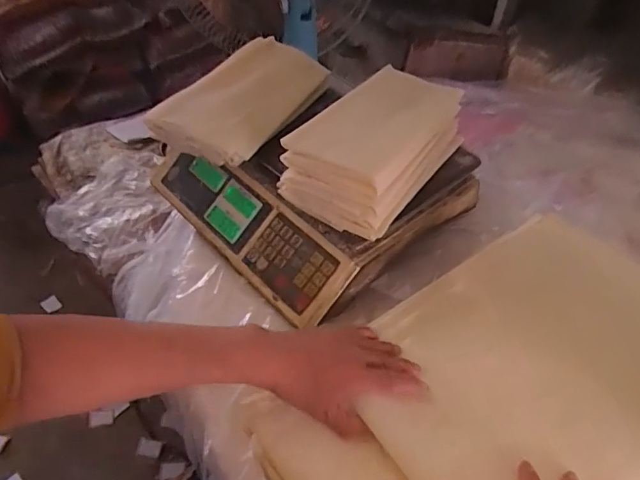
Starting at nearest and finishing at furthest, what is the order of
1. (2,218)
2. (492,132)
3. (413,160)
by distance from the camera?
(413,160) < (492,132) < (2,218)

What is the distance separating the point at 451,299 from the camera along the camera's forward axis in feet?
1.760

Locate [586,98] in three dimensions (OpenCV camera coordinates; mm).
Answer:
(496, -264, 901)

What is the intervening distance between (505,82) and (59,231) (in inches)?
34.21

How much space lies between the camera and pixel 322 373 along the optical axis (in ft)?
1.349

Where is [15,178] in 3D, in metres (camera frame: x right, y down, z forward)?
(-0.903, -0.183, 1.435)

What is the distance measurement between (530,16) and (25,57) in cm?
141.8

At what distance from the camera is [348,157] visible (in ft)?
1.532

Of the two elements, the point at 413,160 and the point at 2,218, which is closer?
the point at 413,160

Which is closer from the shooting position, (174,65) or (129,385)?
(129,385)

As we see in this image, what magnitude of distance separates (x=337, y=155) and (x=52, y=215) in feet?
1.769

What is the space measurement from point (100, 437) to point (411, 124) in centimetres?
86.6

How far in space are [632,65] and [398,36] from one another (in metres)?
0.472

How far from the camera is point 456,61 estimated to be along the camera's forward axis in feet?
3.277

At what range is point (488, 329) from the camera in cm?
51.3

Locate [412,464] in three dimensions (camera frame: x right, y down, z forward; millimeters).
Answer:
(80, 194, 418)

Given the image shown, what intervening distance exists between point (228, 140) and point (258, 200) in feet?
0.315

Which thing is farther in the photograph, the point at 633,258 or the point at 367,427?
the point at 633,258

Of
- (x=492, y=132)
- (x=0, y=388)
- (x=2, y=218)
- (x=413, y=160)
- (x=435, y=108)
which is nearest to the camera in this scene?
(x=0, y=388)

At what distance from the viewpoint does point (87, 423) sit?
3.240 ft

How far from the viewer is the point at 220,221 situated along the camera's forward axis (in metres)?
0.617

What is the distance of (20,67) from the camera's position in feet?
4.880

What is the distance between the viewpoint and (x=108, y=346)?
0.384 metres
